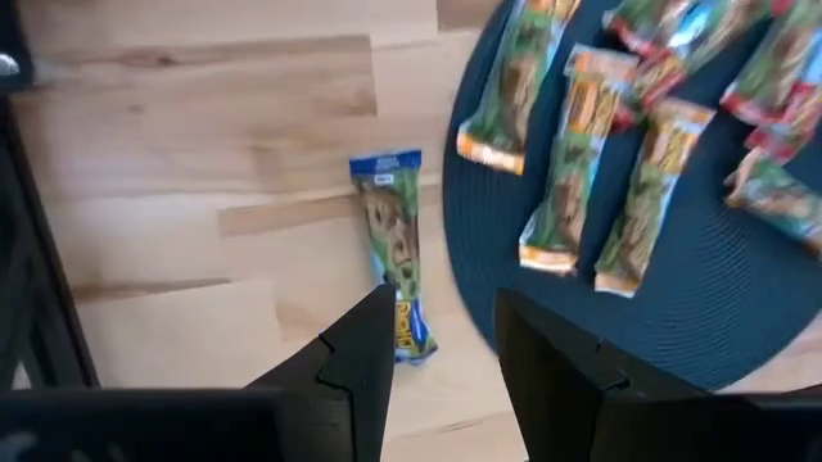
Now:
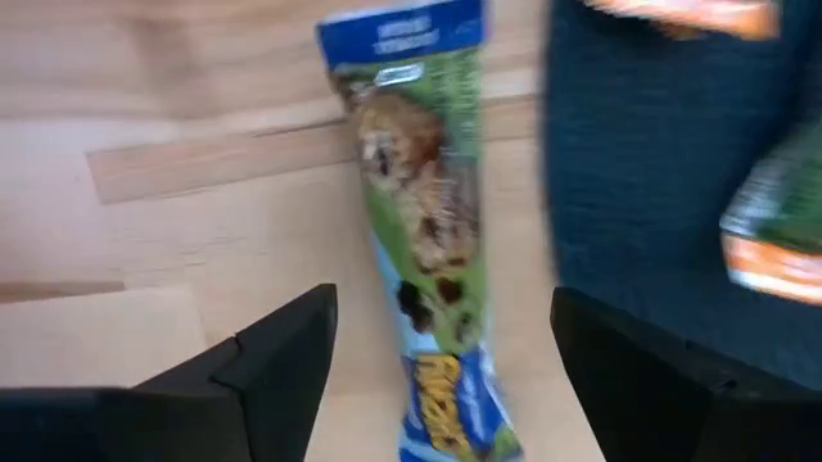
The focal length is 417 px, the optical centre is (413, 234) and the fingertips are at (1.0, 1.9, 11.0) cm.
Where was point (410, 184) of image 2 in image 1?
[390, 228]
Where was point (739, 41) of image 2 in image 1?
[515, 174]
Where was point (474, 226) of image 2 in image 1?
[415, 244]
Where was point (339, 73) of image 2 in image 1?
[356, 177]
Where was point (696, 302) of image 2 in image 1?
[508, 274]
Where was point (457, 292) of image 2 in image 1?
[409, 273]
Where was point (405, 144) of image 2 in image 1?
[388, 211]
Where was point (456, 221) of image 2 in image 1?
[409, 242]
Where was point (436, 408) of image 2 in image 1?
[401, 326]
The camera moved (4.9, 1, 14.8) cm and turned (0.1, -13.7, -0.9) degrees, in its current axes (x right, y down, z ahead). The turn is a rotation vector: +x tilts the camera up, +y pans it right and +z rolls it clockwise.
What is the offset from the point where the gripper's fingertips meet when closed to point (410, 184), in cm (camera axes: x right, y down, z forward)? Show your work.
In image 1: (390, 228)
Lens distortion: small
Without the rotation = (390, 228) rotated by (-0.1, 13.7, 0.9) degrees = (491, 229)
Parallax in x = 491 − 410 = 81 px
Pixels from centre = 491 − 413 = 78 px
Depth = (focal length × move right − pixels from centre × move ahead) ÷ parallax = (417 × 4.9 − 78 × 14.8) ÷ 81 = (2043.3 − 1154.4) ÷ 81 = 888.9 ÷ 81 = 11.0 cm
Right of the camera = (x − centre x) × depth ÷ focal length = (410 − 413) × 11.0 ÷ 417 = -0.1 cm
Down from the camera = (y − centre y) × depth ÷ focal length = (184 − 234) × 11.0 ÷ 417 = -1.3 cm
Offset = (right, down, depth) − fingertips = (-0.1, -1.3, 11.0) − (1.0, 1.9, 11.0) = (-1.1, -3.2, 0.0) cm
Would closing now pinch that exact spot? no
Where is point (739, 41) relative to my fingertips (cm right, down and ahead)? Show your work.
In image 1: (515, 174)
Lens distortion: small
Without the rotation = (515, 174) rotated by (-0.1, 13.7, 0.9) degrees = (631, 172)
Parallax in y = 172 − 41 = 131 px
Pixels from centre = 172 − 234 = -62 px
Depth = (focal length × move down − pixels from centre × move ahead) ÷ parallax = (417 × 1 − (-62) × 14.8) ÷ 131 = (417 − (-917.6)) ÷ 131 = 1334.6 ÷ 131 = 10.2 cm
Right of the camera = (x − centre x) × depth ÷ focal length = (739 − 413) × 10.2 ÷ 417 = 8.0 cm
Down from the camera = (y − centre y) × depth ÷ focal length = (41 − 234) × 10.2 ÷ 417 = -4.7 cm
Offset = (right, down, depth) − fingertips = (8.0, -4.7, 10.2) − (1.0, 1.9, 11.0) = (7.0, -6.6, -0.8) cm
Would closing now pinch that exact spot? no
